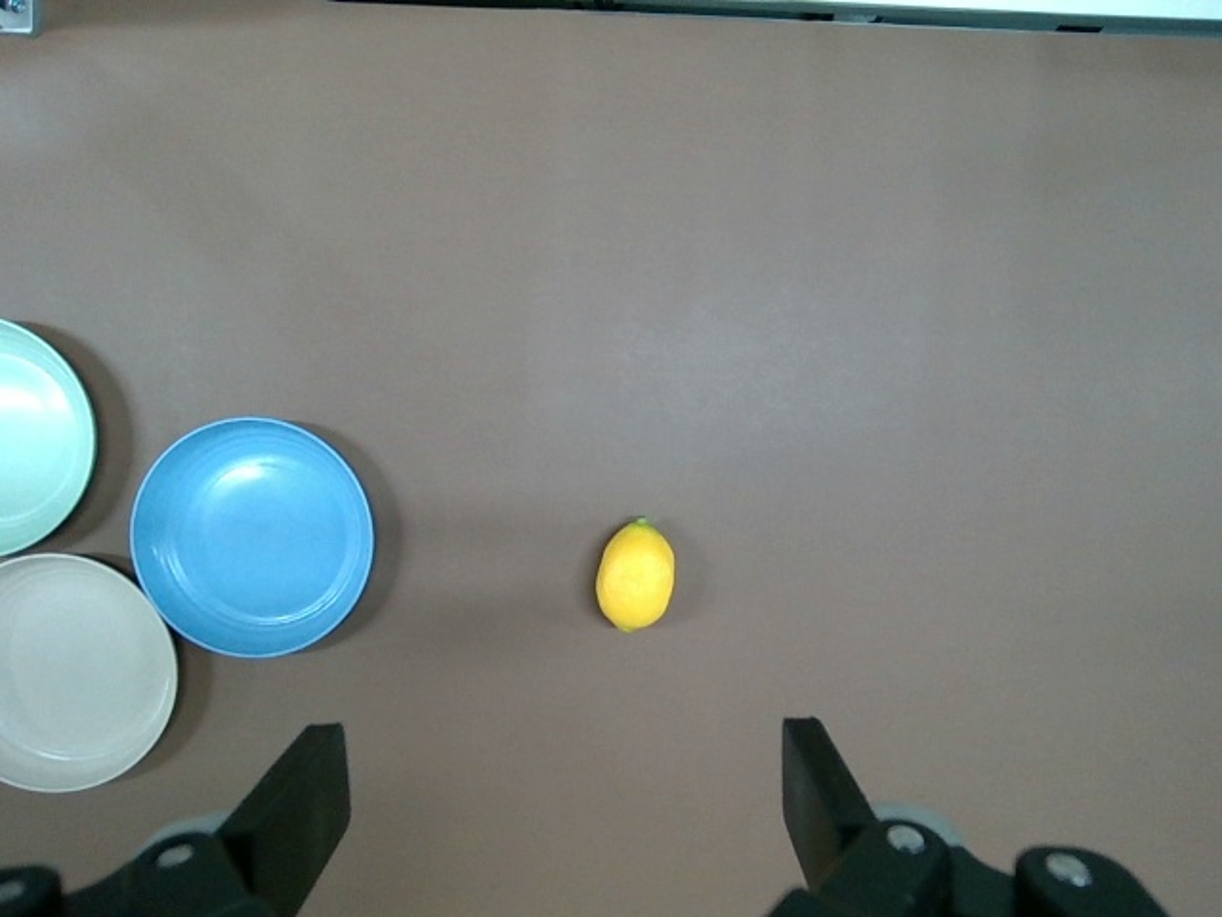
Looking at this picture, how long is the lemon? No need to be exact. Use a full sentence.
Measured end to end, the lemon is approximately 84 millimeters.
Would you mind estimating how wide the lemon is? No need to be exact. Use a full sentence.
For the lemon, the width is 58 millimeters.
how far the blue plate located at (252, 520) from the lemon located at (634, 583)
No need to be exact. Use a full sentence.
A straight line from the blue plate located at (252, 520) to the lemon located at (634, 583) would be 327 millimeters long.
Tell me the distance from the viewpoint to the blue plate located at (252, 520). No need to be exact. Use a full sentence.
The photo places the blue plate located at (252, 520) at a depth of 620 millimeters.
